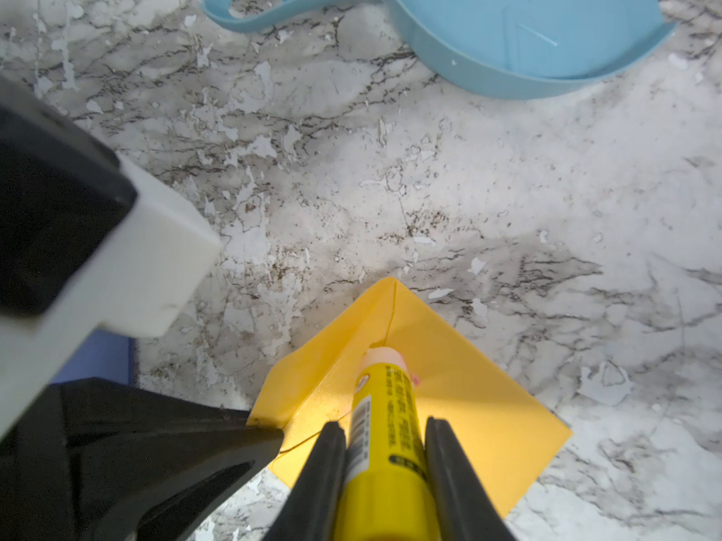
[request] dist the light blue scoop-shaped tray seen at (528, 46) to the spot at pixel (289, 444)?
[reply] ~8.3 in
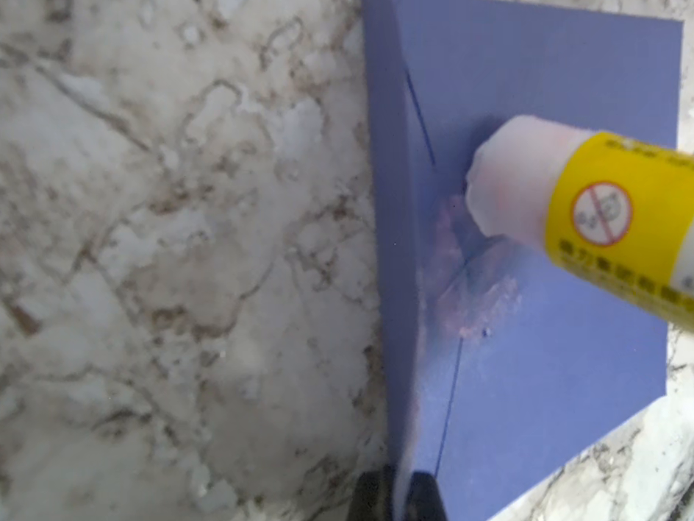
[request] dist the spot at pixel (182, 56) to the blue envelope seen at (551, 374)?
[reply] ~4.0 in
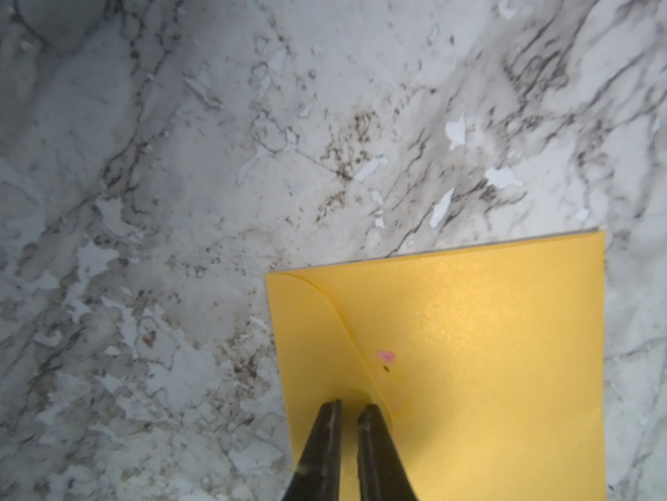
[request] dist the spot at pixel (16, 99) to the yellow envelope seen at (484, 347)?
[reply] ~6.4 in
